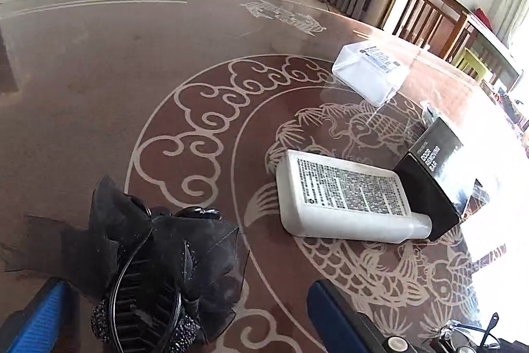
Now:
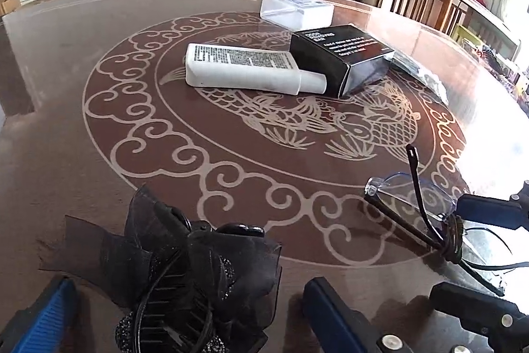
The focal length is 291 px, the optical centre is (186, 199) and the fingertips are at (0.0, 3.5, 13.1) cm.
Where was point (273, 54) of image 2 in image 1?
[382, 179]
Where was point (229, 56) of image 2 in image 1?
[338, 184]
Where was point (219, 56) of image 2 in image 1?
[327, 185]
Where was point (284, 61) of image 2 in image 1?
[396, 197]
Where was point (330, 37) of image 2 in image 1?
[436, 153]
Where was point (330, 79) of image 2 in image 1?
[433, 222]
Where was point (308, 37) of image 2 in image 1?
[421, 159]
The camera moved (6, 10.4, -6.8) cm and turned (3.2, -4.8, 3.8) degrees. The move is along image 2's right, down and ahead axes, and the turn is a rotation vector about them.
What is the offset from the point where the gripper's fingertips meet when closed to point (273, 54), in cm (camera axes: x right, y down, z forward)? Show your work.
In image 1: (382, 179)
Lens distortion: too large to triangulate
Estimated depth ~ 20.6 cm
Right of the camera ~ 6.9 cm
Down from the camera ~ -11.6 cm
From the fingertips = (right, down, depth) - fingertips = (6.9, -11.6, 20.6) - (0.0, 3.5, 13.1) = (6.9, -15.1, 7.5) cm
Is that point where the fingertips would close? no
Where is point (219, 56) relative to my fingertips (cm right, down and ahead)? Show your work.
In image 1: (327, 185)
Lens distortion: large, but it mostly cancels out here
Without the rotation = (327, 185) rotated by (-3.2, 4.8, -3.8) degrees = (357, 190)
Shift in x = 357 - 219 = 138 px
Pixels from centre = 357 - 186 = 171 px
Depth = (focal length * move right - pixels from centre * move ahead) / shift = (291 * 6 - 171 * (-6.8)) / 138 = (1746 - (-1162.8)) / 138 = 2908.8 / 138 = 21.1 cm
Right of the camera ~ 2.6 cm
Down from the camera ~ -11.4 cm
From the fingertips = (right, down, depth) - fingertips = (2.6, -11.4, 21.1) - (0.0, 3.5, 13.1) = (2.6, -14.9, 8.0) cm
Is that point where the fingertips would close? no
